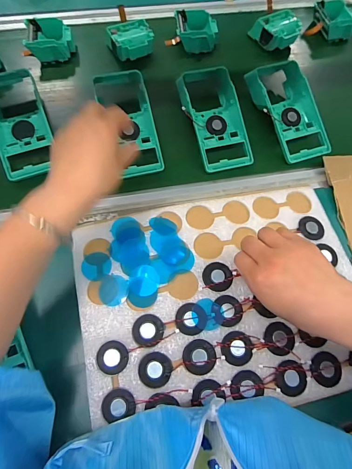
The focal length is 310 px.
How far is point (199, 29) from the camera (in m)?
0.566
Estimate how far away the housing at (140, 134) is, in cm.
49.1
